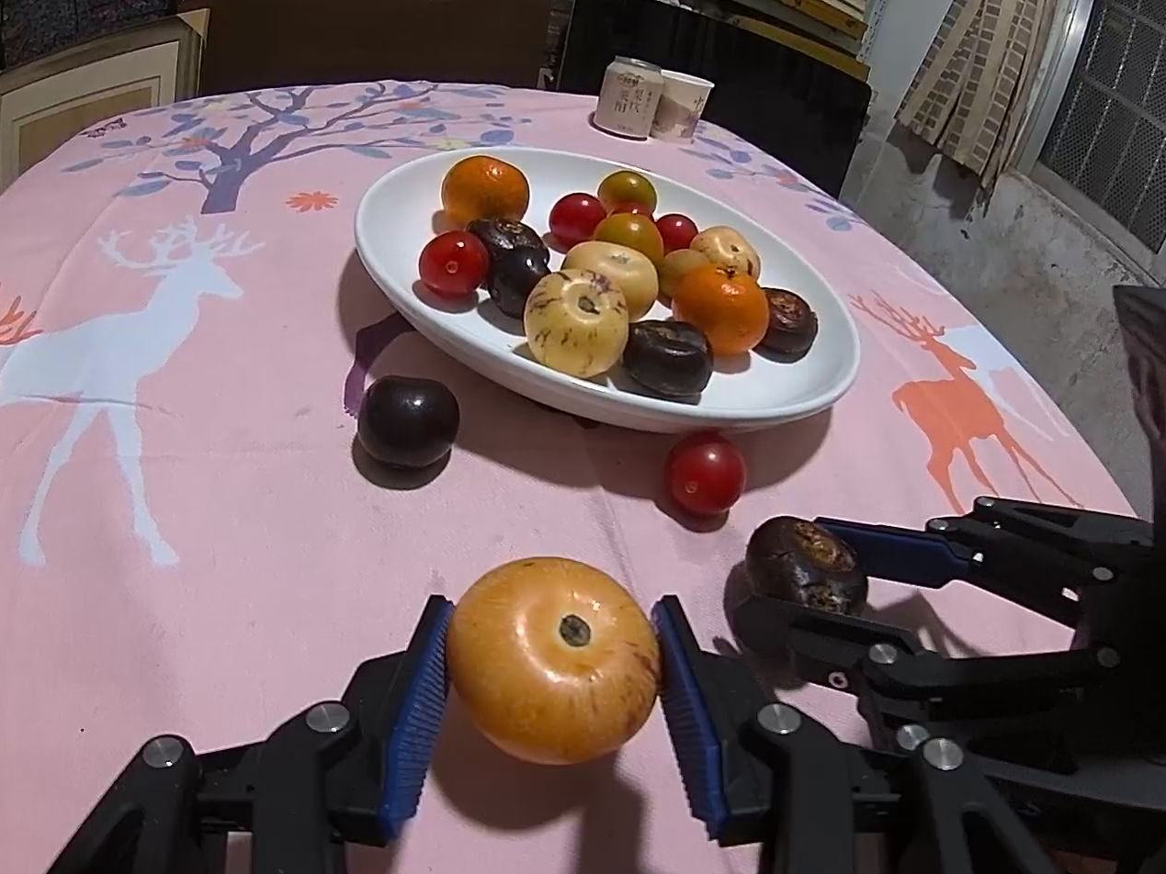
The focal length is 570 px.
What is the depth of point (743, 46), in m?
1.13
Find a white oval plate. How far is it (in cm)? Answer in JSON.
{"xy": [751, 392], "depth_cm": 24.5}
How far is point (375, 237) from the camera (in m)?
0.23
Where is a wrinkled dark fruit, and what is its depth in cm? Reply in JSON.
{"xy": [797, 562], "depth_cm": 15.6}
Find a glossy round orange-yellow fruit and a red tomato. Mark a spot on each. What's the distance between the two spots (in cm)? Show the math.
Glossy round orange-yellow fruit: at (551, 648), depth ~ 9.9 cm
Red tomato: at (705, 466), depth ~ 18.4 cm
Gap in the image plane ~ 6.1 cm
Depth gap = 18.4 - 9.9 = 8.5 cm
Distance = sqrt(gap in the image plane**2 + depth gap**2) = sqrt(6.1**2 + 8.5**2) = 10.5 cm
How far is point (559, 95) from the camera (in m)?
0.62
